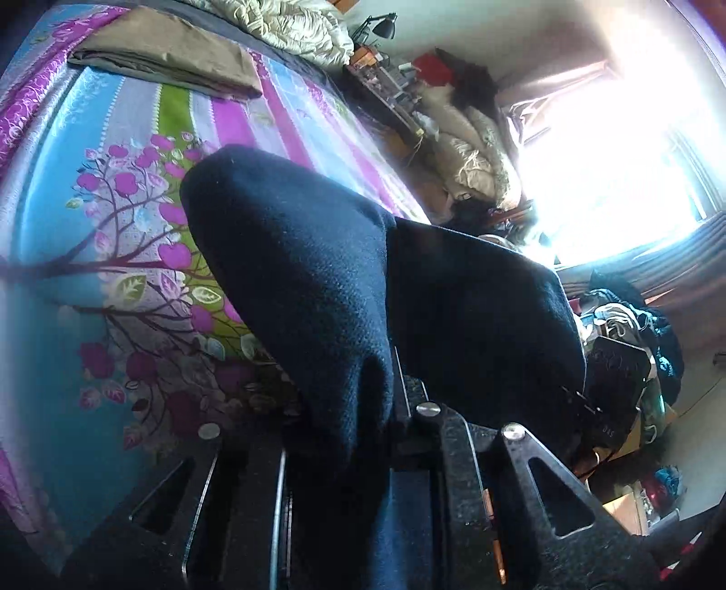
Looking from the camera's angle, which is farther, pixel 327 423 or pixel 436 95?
pixel 436 95

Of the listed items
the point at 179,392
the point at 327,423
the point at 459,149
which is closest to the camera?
the point at 327,423

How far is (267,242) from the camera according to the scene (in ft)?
0.274

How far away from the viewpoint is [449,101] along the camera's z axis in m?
1.461

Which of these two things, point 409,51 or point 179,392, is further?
point 409,51

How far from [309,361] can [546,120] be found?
2214 mm

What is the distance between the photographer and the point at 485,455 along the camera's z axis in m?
0.066

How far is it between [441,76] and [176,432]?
211.5 centimetres

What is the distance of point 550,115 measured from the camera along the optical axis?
4.336ft

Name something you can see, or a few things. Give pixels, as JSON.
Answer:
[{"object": "colourful flowered bedsheet", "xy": [91, 254]}, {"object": "cluttered desk", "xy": [386, 82]}, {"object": "folded tan garment", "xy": [168, 55]}]

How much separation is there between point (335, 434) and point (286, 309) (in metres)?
0.043

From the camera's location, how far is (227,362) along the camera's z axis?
159 millimetres

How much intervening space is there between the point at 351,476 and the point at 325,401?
3.2cm

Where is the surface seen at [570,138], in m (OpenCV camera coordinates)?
(1.531, -1.084, 1.360)

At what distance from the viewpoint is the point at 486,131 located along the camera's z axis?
136.4cm

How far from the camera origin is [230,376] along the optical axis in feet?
0.513

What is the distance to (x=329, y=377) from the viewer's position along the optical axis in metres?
0.081

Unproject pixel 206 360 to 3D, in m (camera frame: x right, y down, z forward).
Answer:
(-0.093, 0.044, 0.149)
